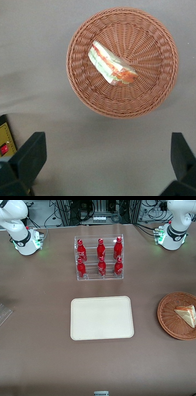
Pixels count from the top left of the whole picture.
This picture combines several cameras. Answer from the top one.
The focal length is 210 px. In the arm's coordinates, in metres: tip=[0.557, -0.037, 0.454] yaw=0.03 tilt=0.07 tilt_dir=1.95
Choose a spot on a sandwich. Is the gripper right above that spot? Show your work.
Sandwich: at (111, 65)
Spot straight below the gripper: (123, 75)
Offset right in the image ≈ -0.027 m
Offset up in the image ≈ 0.025 m
Image right, in the arm's axes = (cos(yaw), sin(yaw)) = (cos(0.03), sin(0.03)) = (1.000, 0.030)
Image up, in the arm's axes = (-sin(yaw), cos(yaw)) = (-0.030, 1.000)
Move = offset right × image right + offset up × image up = -0.027 × (1.000, 0.030) + 0.025 × (-0.030, 1.000) = (-0.028, 0.024) m
Goal = tip + move = (0.557, -0.037) + (-0.028, 0.024) = (0.529, -0.013) m
Length of the move = √((-0.028)² + 0.024²) = 0.037 m
Lined up (within 0.02 m)? 0.037 ≥ 0.02, so no
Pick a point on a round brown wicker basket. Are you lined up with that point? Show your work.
Round brown wicker basket: at (80, 81)
Spot straight below the gripper: (123, 75)
Offset right in the image ≈ -0.120 m
Offset up in the image ≈ -0.027 m
Image right, in the arm's axes = (cos(yaw), sin(yaw)) = (cos(0.03), sin(0.03)) = (1.000, 0.030)
Image up, in the arm's axes = (-sin(yaw), cos(yaw)) = (-0.030, 1.000)
Move = offset right × image right + offset up × image up = -0.120 × (1.000, 0.030) + (-0.027) × (-0.030, 1.000) = (-0.119, -0.031) m
Goal = tip + move = (0.557, -0.037) + (-0.119, -0.031) = (0.438, -0.068) m
Length of the move = √((-0.119)² + (-0.031)²) = 0.123 m
Lined up (within 0.02 m)? 0.123 ≥ 0.02, so no
